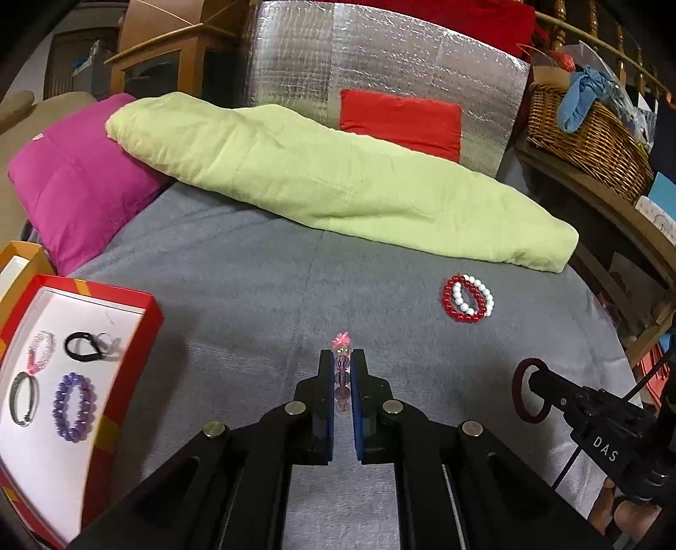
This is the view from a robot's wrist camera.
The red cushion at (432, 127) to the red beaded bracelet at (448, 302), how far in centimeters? approx. 68.3 cm
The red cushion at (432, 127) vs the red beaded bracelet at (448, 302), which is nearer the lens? the red beaded bracelet
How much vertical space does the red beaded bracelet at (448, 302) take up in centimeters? approx. 1.5 cm
